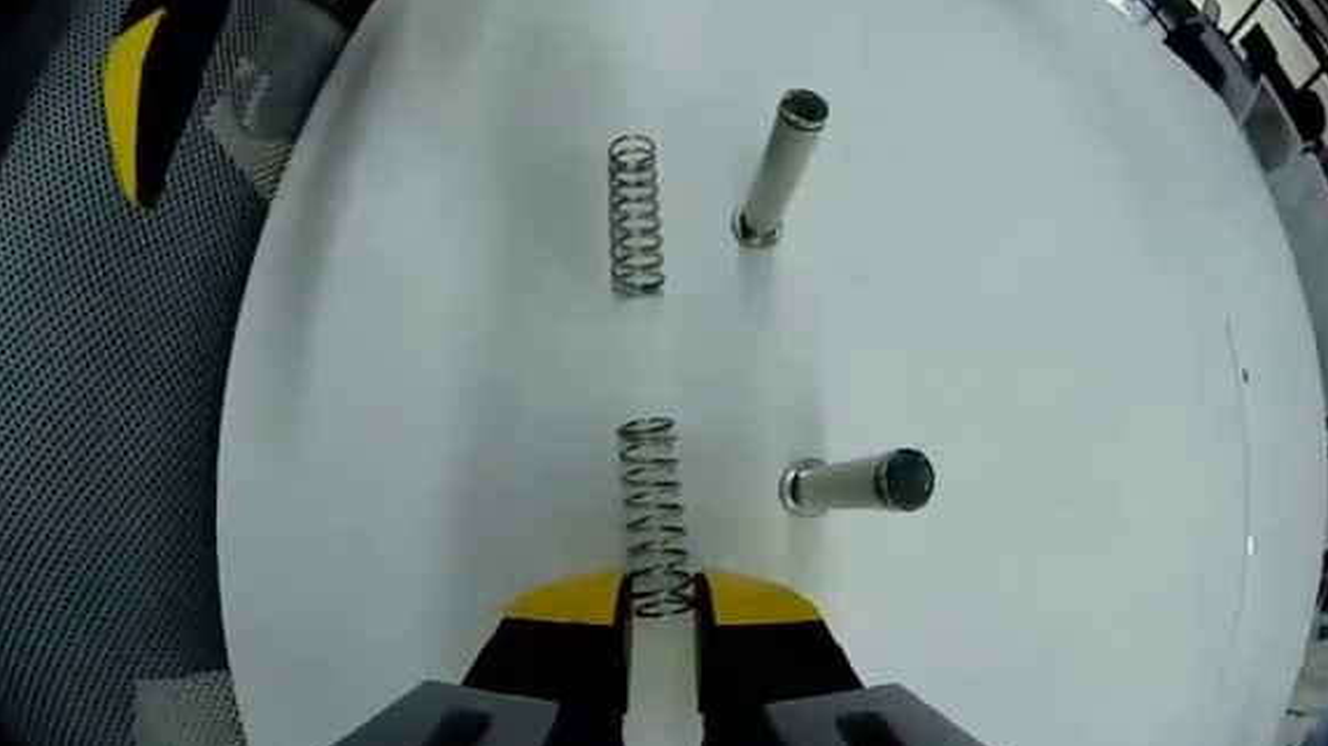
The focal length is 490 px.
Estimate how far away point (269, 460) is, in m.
0.129
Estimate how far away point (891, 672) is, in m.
0.115
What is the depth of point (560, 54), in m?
0.179
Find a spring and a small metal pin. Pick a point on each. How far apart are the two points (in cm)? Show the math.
Spring: pixel (660, 572), depth ≈ 12.4 cm
Small metal pin: pixel (893, 483), depth ≈ 7.7 cm
Offset in the image plane ≈ 5.3 cm
Depth offset = 12.4 - 7.7 = 4.7 cm
Total distance = √(offset in the image plane² + depth offset²) = √(5.3² + 4.7²) = 7.1 cm
